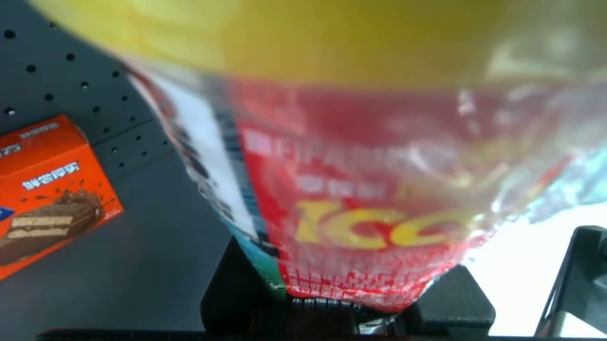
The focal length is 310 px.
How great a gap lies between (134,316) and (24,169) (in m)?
0.138

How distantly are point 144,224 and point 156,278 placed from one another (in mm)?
57

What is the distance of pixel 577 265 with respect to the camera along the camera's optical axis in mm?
502

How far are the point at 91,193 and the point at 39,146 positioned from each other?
54mm

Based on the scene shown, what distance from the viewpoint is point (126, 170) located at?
316 millimetres

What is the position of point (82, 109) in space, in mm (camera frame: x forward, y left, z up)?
(247, 179, 53)

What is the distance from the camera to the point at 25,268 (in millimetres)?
248

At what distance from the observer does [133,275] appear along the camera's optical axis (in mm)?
269

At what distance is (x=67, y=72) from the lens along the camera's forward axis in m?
0.223

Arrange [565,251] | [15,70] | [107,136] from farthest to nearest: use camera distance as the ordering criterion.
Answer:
[565,251], [107,136], [15,70]

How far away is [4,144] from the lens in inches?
8.19

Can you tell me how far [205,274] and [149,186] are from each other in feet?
0.371

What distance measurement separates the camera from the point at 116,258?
0.274 metres

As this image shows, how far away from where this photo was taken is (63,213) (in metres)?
0.244

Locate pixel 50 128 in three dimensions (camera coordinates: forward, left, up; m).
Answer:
(0.223, 0.186, 0.034)

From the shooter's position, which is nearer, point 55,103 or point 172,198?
point 55,103

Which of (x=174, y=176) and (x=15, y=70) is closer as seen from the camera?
(x=15, y=70)

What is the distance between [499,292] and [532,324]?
0.061 m

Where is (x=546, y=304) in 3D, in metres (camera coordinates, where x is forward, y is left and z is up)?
(0.489, -0.390, -0.209)

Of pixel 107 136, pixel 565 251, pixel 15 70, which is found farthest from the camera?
pixel 565 251

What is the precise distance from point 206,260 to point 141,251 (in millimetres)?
59

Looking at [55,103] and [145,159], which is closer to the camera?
[55,103]

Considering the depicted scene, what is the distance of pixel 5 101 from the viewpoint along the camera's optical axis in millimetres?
205
